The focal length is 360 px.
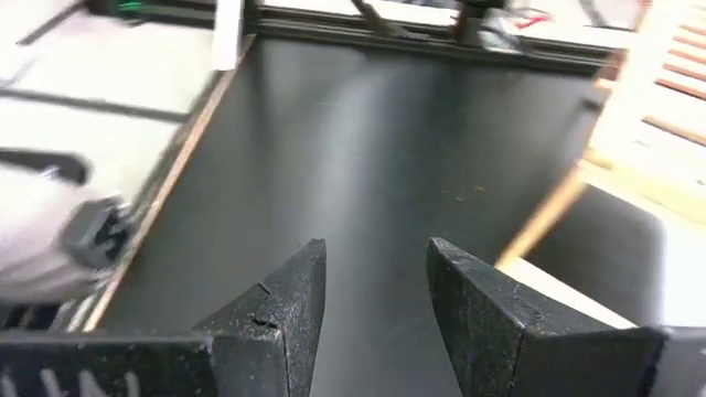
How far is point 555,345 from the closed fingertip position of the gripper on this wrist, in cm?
6.1

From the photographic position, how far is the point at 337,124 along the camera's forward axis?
0.474 metres

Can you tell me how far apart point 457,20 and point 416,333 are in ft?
1.635

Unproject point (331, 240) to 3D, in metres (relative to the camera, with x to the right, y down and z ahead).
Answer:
(-0.021, 0.043, 0.361)

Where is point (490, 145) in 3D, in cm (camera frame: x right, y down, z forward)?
(17.9, -6.9, 46.7)

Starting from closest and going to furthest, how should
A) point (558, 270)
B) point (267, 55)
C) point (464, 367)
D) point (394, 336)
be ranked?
point (464, 367), point (394, 336), point (558, 270), point (267, 55)

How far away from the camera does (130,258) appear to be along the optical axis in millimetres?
334

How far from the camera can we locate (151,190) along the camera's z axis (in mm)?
382

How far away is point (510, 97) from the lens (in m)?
0.538

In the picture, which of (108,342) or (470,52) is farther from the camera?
(470,52)

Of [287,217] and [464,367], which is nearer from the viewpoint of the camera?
[464,367]

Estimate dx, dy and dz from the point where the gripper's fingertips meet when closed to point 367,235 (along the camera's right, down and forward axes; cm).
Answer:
(0.5, 2.0, 25.9)

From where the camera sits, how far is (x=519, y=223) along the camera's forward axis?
0.390 metres

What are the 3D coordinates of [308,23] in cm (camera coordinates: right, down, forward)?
(-7.6, -29.8, 61.4)

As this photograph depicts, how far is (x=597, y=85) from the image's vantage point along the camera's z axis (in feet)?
1.791

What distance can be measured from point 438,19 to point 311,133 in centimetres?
36.4

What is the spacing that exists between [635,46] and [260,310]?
0.374 m

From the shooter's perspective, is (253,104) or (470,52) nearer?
(253,104)

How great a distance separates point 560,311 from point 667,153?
23.1 centimetres

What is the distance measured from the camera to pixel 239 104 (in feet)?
1.599

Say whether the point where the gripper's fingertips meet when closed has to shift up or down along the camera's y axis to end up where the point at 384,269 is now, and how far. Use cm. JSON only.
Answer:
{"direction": "down", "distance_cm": 5.0}

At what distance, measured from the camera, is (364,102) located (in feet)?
1.665

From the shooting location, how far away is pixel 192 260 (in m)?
0.338

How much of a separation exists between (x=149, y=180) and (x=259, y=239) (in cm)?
14.8

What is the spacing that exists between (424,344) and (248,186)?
241 mm

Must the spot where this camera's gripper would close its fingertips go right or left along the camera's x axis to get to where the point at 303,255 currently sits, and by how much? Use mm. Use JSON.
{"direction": "left", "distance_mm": 23}

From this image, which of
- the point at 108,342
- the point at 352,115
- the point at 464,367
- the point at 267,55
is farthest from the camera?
the point at 267,55
